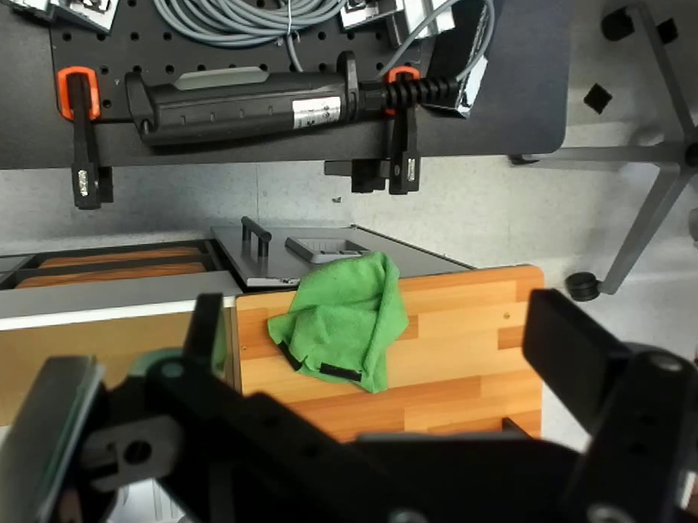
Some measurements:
What distance separates the towel located at (345,321) from the camera? A rough figure will do. 63 cm.
Give your best guess for how wide the towel located at (345,321) is. A rough figure will do. 13 cm.
